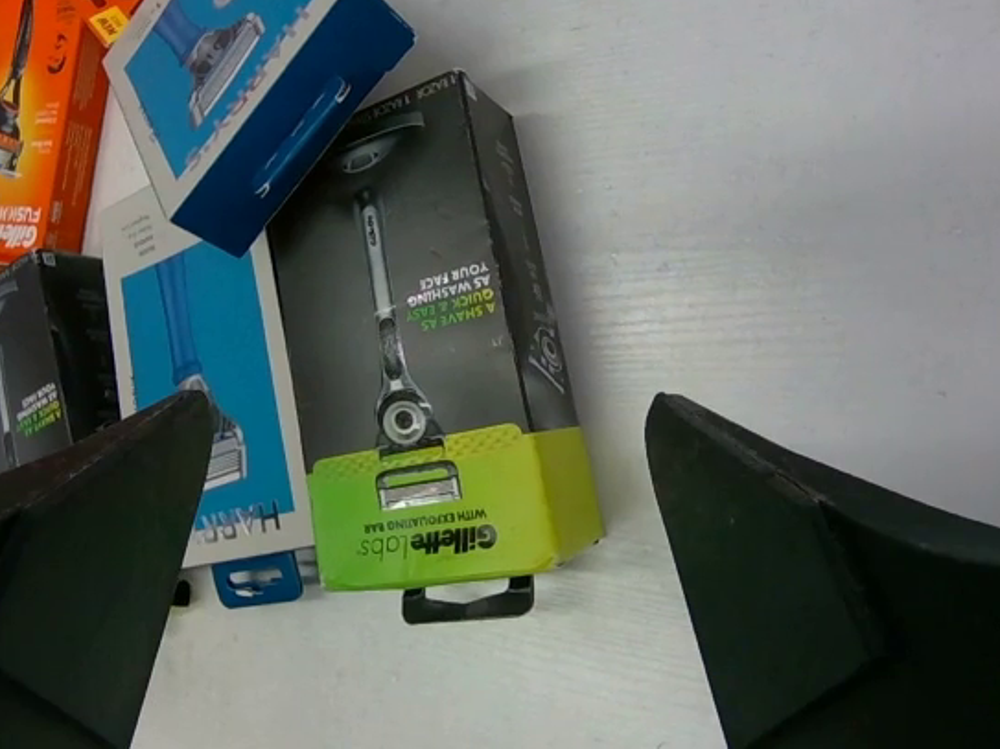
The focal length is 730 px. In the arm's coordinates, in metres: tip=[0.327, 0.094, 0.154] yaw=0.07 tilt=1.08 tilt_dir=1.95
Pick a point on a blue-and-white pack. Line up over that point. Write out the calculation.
Blue-and-white pack: at (255, 45)
Going straight down, the gripper lands at: (614, 396)
Gap right in the picture ≈ -0.110 m
Gap up in the picture ≈ 0.132 m
Picture right, in the arm's axes = (cos(yaw), sin(yaw)) = (cos(0.07), sin(0.07)) = (0.998, 0.070)
Picture up, in the arm's axes = (-sin(yaw), cos(yaw)) = (-0.070, 0.998)
Move = gap right × picture right + gap up × picture up = -0.110 × (0.998, 0.070) + 0.132 × (-0.070, 0.998) = (-0.119, 0.124) m
New position = tip + move = (0.327, 0.094) + (-0.119, 0.124) = (0.208, 0.218) m
Distance to move = √((-0.119)² + 0.124²) = 0.172 m
Lined up before moving (within 0.02 m)? 0.172 ≥ 0.02, so no
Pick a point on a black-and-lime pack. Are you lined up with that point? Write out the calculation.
Black-and-lime pack: at (446, 455)
Going straight down, the gripper lands at: (614, 396)
Gap right in the picture ≈ -0.046 m
Gap up in the picture ≈ -0.021 m
Picture right, in the arm's axes = (cos(yaw), sin(yaw)) = (cos(0.07), sin(0.07)) = (0.998, 0.070)
Picture up, in the arm's axes = (-sin(yaw), cos(yaw)) = (-0.070, 0.998)
Move = gap right × picture right + gap up × picture up = -0.046 × (0.998, 0.070) + (-0.021) × (-0.070, 0.998) = (-0.044, -0.024) m
New position = tip + move = (0.327, 0.094) + (-0.044, -0.024) = (0.283, 0.070) m
Distance to move = √((-0.044)² + (-0.024)²) = 0.050 m
Lined up (within 0.02 m)? 0.050 ≥ 0.02, so no
